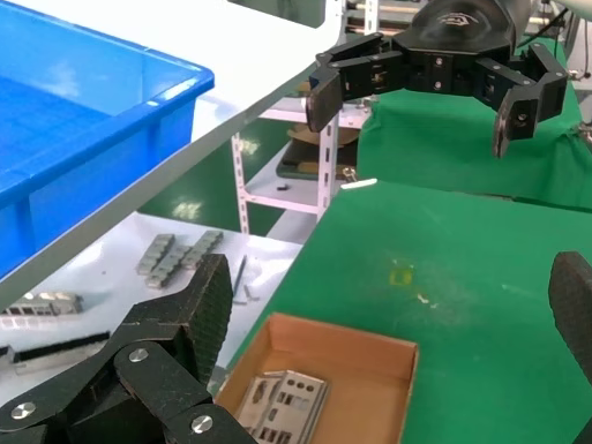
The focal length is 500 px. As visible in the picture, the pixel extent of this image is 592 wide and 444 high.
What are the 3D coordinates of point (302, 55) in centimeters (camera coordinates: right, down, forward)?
(1.2, -23.9, 73.4)

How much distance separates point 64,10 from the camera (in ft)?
2.43

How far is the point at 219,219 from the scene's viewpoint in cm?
231.3

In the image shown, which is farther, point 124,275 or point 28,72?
point 124,275

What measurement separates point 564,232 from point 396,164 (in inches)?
26.60

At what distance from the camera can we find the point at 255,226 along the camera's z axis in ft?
7.58

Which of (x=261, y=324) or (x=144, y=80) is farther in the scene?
(x=261, y=324)

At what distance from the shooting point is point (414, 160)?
143.1cm

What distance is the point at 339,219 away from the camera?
0.88 metres

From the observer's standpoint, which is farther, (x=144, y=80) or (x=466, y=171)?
(x=466, y=171)

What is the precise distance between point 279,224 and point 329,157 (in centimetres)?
131.4

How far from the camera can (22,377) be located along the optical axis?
2.448 ft

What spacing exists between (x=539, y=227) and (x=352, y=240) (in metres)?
0.34

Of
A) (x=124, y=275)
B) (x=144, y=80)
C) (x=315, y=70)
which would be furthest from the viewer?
(x=124, y=275)

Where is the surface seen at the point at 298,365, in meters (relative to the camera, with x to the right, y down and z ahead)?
(0.004, 0.171, 0.599)

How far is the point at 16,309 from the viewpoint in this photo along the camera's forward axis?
2.789 ft

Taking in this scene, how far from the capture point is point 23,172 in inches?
11.77

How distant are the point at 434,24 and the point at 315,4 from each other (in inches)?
153.03

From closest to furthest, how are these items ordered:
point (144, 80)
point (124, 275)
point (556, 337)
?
point (144, 80)
point (556, 337)
point (124, 275)

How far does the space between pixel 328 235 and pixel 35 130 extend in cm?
48.7

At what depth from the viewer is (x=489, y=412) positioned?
0.53 metres

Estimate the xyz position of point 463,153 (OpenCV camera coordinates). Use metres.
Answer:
(0.475, -0.193, 1.381)

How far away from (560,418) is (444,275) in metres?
0.27
